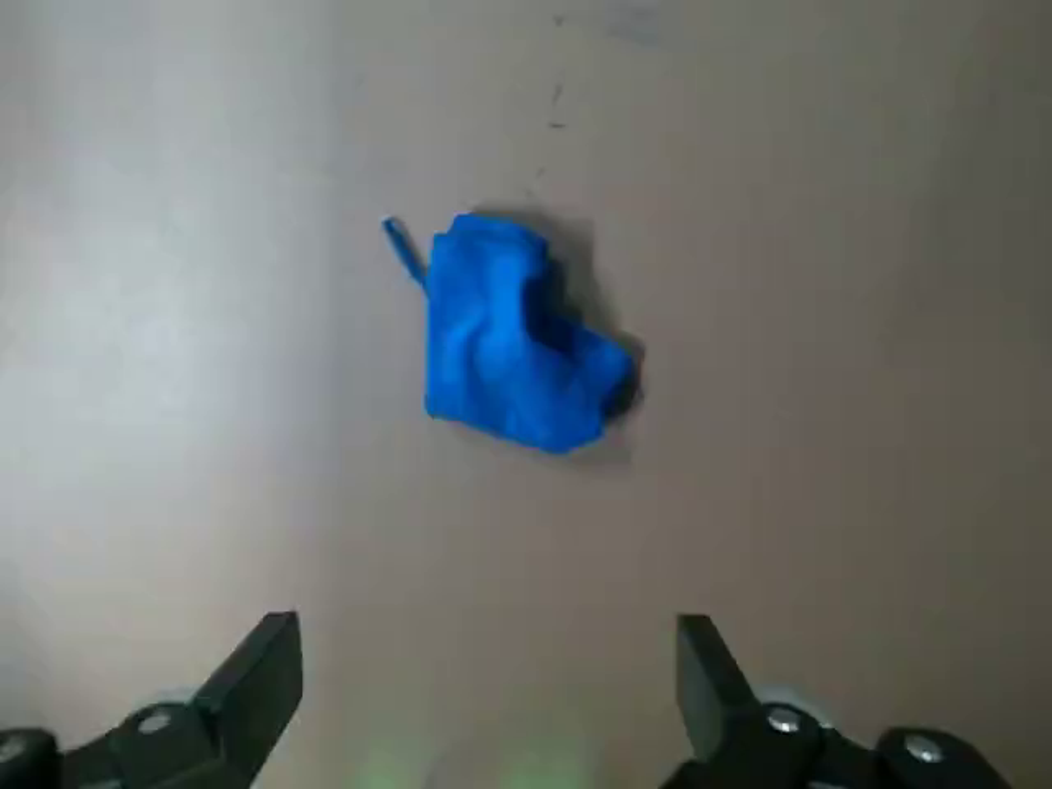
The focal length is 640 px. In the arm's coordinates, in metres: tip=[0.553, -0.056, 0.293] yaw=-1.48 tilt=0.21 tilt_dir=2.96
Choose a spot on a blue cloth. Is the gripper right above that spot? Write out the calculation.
Blue cloth: pixel (512, 352)
Going straight down, the gripper lands at: (537, 362)
Error right in the image ≈ -0.015 m
Error up in the image ≈ 0.006 m
Image right, in the arm's axes = (cos(yaw), sin(yaw)) = (cos(-1.48), sin(-1.48)) = (0.091, -0.996)
Image up, in the arm's axes = (-sin(yaw), cos(yaw)) = (0.996, 0.091)
Move = error right × image right + error up × image up = -0.015 × (0.091, -0.996) + 0.006 × (0.996, 0.091) = (0.005, 0.015) m
Target = tip + move = (0.553, -0.056) + (0.005, 0.015) = (0.558, -0.041) m
Length of the move = √(0.005² + 0.015²) = 0.016 m
Lined up (within 0.02 m)? 0.016 < 0.02, so yes
